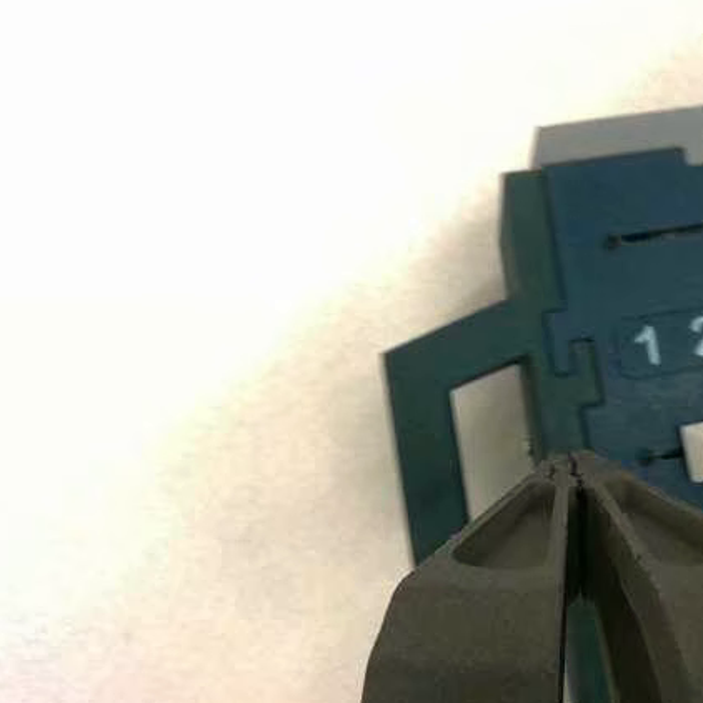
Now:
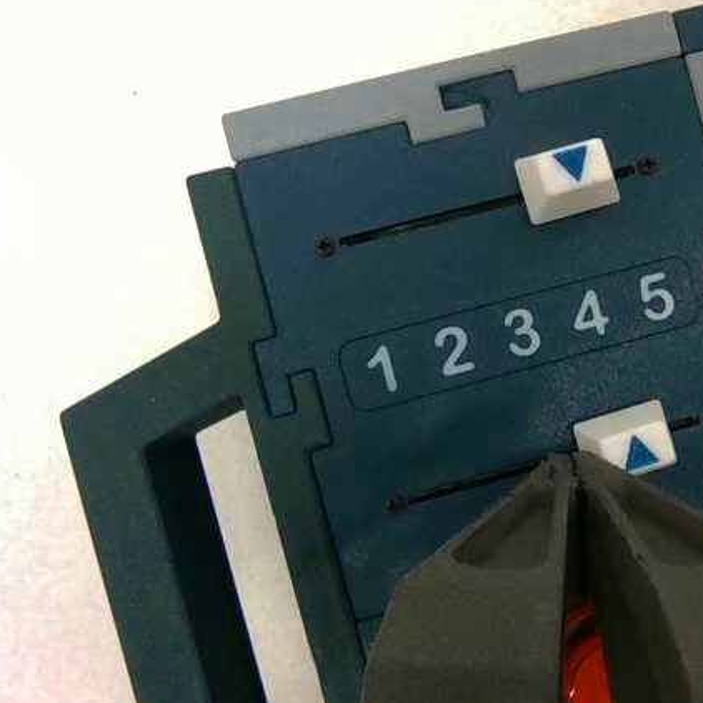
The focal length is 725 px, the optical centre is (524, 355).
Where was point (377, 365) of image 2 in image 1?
[643, 341]
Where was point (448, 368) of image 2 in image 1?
[701, 350]
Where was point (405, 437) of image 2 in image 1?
[661, 403]
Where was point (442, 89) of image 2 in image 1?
out of view
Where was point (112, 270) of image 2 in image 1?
[341, 253]
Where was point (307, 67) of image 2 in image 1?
[527, 97]
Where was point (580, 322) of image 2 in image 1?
out of view
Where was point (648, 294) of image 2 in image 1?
out of view
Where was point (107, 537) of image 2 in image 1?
[409, 460]
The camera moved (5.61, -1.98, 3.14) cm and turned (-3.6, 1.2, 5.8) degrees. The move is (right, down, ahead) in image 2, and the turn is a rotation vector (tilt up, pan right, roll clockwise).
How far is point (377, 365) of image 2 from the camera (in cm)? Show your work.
Same point in image 1: (643, 341)
Lens distortion: small
Without the rotation = (643, 341) rotated by (3.6, -1.2, -5.8) degrees = (624, 284)
Disparity in x = 624 − 377 = 247 px
Pixels from centre = 624 − 524 = 100 px
Depth = (focal length × move right − pixels from centre × move ahead) / disparity = (725 × 5.61 − 100 × 3.14) / 247 = (4067.25 − 314) / 247 = 3753.25 / 247 = 15.2 cm
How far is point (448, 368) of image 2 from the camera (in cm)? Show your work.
Same point in image 1: (701, 350)
Lens distortion: small
Without the rotation = (701, 350) rotated by (3.6, -1.2, -5.8) degrees = (682, 287)
Disparity in x = 682 − 448 = 234 px
Pixels from centre = 682 − 524 = 158 px
Depth = (focal length × move right − pixels from centre × move ahead) / disparity = (725 × 5.61 − 158 × 3.14) / 234 = (4067.25 − 496.12) / 234 = 3571.13 / 234 = 15.3 cm
